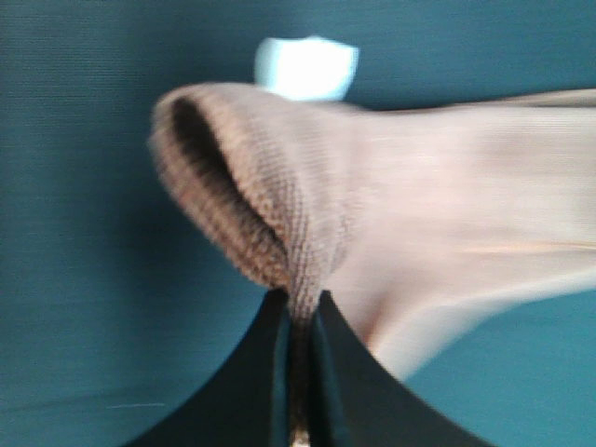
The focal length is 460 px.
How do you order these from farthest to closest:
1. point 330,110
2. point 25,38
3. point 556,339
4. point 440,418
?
1. point 556,339
2. point 330,110
3. point 25,38
4. point 440,418

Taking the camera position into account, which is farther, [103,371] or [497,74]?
[497,74]

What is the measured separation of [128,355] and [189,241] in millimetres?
66

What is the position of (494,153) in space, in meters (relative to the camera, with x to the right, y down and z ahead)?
(0.119, -0.030, 0.278)

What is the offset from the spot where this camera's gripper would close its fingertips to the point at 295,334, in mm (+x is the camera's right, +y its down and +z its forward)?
(0, -3, -20)

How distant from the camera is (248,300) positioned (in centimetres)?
25.8

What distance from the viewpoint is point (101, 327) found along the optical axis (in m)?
0.234

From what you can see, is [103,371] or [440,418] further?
[103,371]

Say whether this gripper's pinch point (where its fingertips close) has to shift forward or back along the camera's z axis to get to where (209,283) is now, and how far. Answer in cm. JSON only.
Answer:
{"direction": "forward", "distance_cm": 12.9}

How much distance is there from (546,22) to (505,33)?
1.31 inches

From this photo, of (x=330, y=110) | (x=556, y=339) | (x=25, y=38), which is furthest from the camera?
(x=556, y=339)

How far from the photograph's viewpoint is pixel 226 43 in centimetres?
23.8

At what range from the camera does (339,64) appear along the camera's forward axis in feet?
0.843

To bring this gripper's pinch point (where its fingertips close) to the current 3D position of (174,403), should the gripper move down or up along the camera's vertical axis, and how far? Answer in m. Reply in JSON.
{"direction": "down", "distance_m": 0.077}

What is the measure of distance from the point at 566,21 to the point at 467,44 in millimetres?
79

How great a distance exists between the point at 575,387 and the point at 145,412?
1.016 ft

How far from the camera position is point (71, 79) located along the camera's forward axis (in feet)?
0.713

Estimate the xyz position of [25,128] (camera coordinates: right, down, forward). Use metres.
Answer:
(-0.124, -0.035, 0.213)

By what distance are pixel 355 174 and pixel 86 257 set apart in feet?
0.476

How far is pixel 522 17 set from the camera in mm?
292

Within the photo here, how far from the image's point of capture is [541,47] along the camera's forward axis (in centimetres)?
29.9

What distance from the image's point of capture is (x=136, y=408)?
0.244m

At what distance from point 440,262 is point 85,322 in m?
0.201

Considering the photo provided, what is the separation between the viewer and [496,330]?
0.315 meters

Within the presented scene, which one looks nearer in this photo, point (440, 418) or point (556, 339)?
point (440, 418)

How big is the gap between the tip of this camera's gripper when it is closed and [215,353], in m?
0.150

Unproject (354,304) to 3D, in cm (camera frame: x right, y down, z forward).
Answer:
(3.4, 6.0, 27.1)
